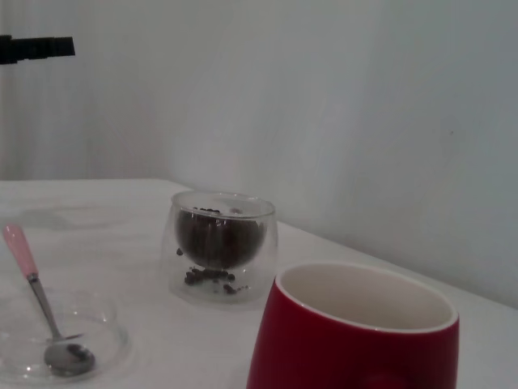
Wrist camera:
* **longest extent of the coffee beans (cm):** 6.6
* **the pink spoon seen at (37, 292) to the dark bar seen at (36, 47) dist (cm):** 26.7
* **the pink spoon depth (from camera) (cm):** 33.7
